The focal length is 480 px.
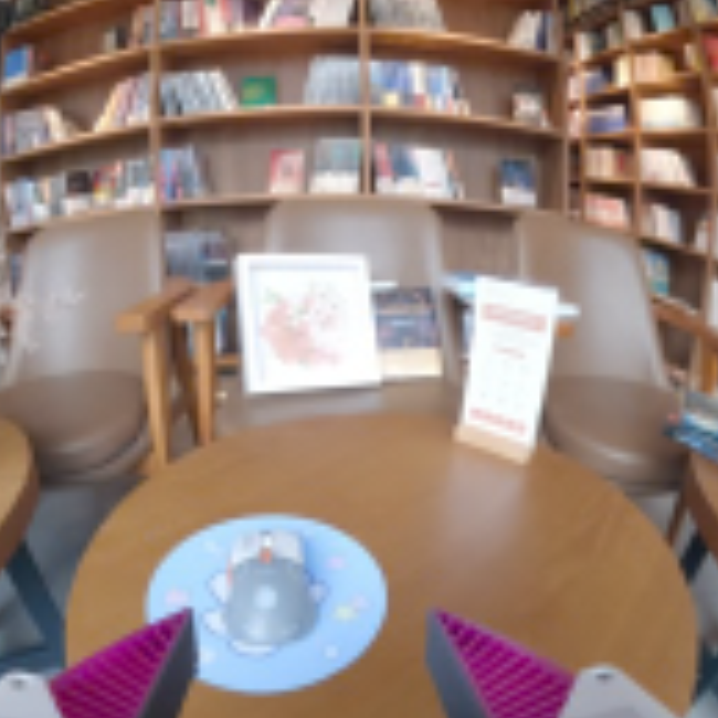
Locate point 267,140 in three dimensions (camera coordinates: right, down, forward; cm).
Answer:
(-39.1, -102.1, 204.4)

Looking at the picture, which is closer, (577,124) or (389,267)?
(389,267)

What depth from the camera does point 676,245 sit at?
2.26 metres

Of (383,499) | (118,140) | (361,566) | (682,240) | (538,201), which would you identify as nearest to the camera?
(361,566)

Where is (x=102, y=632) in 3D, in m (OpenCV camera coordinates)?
(-0.202, 0.210, 0.297)

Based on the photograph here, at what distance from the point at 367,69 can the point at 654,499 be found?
6.366 ft

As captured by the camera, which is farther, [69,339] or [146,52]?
[146,52]

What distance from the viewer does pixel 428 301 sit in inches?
45.11

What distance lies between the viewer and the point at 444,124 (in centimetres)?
195.2

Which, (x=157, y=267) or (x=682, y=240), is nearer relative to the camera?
(x=157, y=267)

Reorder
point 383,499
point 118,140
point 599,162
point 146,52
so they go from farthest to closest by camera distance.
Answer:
point 599,162
point 118,140
point 146,52
point 383,499

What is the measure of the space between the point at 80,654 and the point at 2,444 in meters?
0.43

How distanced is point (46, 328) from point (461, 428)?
1.07 m

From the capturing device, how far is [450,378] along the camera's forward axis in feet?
3.60

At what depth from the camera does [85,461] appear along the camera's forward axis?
2.525 ft

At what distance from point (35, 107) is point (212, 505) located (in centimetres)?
242.7

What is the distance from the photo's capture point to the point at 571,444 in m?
0.88

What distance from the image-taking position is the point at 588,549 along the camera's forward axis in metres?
0.43

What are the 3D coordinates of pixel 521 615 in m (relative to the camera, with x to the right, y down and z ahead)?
(0.142, 0.207, 0.347)

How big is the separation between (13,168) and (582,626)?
2639 mm

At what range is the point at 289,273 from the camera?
1008mm

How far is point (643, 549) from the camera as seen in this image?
421 millimetres

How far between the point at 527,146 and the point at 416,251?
1359 mm
